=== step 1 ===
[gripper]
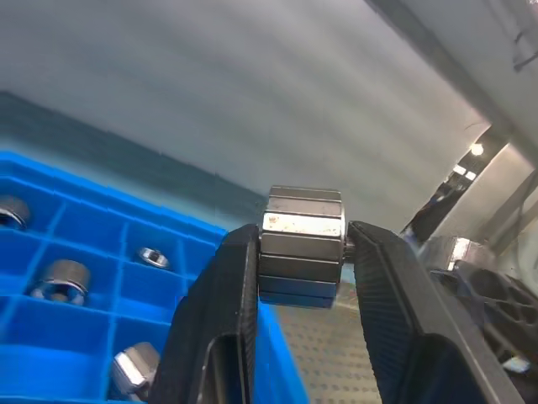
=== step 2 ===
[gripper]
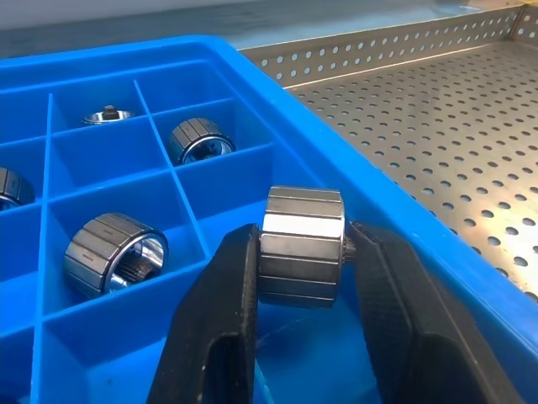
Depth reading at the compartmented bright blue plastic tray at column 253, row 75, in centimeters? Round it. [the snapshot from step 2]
~18 cm.
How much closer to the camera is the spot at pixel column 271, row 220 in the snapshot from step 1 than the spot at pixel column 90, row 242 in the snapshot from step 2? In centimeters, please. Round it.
3 cm.
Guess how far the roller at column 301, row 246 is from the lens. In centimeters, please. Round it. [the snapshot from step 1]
~9 cm.
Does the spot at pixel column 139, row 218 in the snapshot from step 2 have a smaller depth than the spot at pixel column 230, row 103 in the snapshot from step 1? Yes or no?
Yes.
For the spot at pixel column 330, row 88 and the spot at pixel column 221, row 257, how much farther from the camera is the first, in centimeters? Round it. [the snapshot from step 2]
~24 cm.
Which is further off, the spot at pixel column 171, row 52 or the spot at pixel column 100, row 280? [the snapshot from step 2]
The spot at pixel column 171, row 52.
